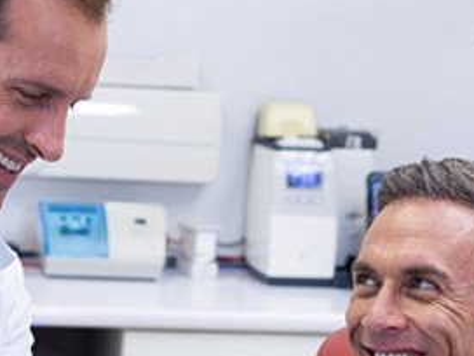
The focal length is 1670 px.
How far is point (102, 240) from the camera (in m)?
3.855
